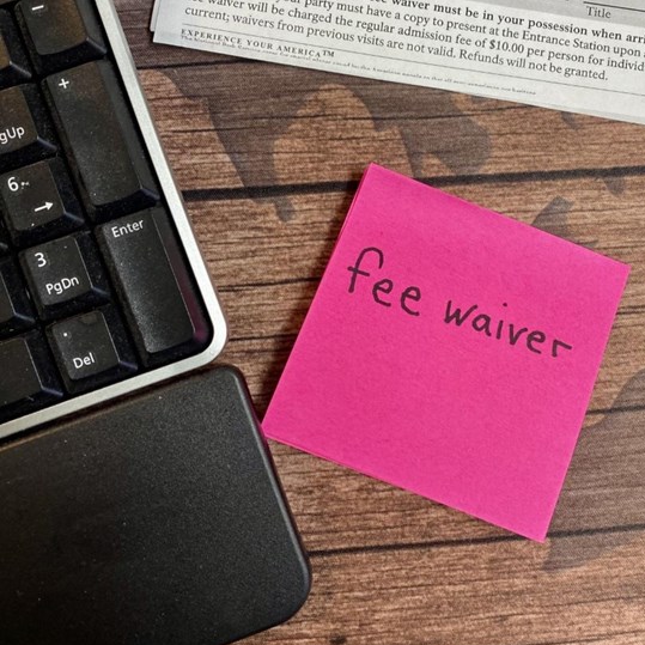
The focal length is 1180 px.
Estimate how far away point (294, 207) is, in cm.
31.8
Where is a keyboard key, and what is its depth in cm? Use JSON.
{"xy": [153, 286], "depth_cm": 27.6}
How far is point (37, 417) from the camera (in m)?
0.276
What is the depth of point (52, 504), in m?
0.278
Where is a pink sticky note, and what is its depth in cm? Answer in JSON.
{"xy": [451, 352], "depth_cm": 31.5}
